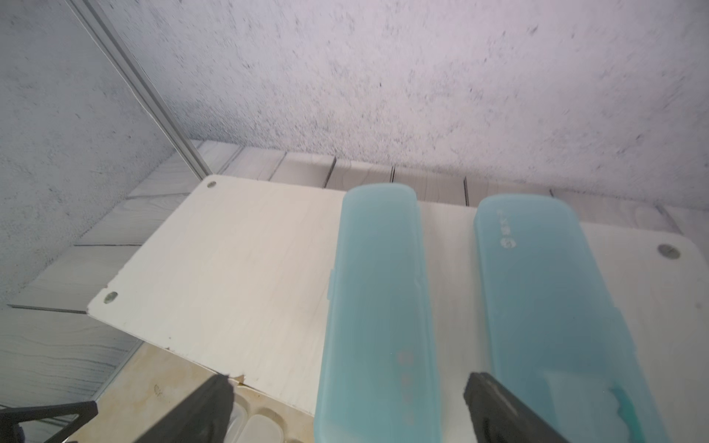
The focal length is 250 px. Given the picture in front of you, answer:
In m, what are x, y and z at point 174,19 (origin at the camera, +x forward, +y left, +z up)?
(0.380, 0.269, 0.304)

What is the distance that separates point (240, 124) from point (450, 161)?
0.408 metres

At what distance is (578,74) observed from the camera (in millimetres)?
267

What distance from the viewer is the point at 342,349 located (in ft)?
0.534

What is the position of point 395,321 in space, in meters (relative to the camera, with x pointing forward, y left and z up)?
(0.168, -0.030, -0.057)

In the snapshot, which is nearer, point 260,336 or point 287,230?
point 260,336

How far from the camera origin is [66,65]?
42.2 cm

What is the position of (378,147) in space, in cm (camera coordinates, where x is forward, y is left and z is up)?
(43.1, -4.9, 13.7)

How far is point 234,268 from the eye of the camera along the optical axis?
0.234 meters

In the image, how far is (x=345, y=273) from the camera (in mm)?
194

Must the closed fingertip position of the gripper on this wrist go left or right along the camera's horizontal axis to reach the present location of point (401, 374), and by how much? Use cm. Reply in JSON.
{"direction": "right", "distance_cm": 3.1}

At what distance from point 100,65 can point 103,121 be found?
92 millimetres

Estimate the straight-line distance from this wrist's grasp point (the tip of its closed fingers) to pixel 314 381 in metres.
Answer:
0.091

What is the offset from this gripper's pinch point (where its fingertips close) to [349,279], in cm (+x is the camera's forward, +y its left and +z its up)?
(9.5, 0.2, 1.7)

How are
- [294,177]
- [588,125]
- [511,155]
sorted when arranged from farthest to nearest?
1. [294,177]
2. [511,155]
3. [588,125]

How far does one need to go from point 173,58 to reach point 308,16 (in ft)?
0.942

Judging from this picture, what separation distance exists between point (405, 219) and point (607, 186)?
0.346 metres

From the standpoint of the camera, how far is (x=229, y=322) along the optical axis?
0.205 metres

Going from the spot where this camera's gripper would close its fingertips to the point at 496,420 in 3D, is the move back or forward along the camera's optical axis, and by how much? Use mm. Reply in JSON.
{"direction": "back", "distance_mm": 21}

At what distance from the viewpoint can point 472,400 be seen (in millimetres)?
89

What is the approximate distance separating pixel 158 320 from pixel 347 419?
0.184 m

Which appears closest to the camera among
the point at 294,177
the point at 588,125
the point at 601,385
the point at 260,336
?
the point at 601,385

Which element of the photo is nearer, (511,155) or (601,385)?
(601,385)

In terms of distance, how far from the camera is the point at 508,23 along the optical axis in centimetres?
25.6

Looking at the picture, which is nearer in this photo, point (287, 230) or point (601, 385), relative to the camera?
point (601, 385)

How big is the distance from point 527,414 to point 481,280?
0.448 feet

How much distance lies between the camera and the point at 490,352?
0.521 feet
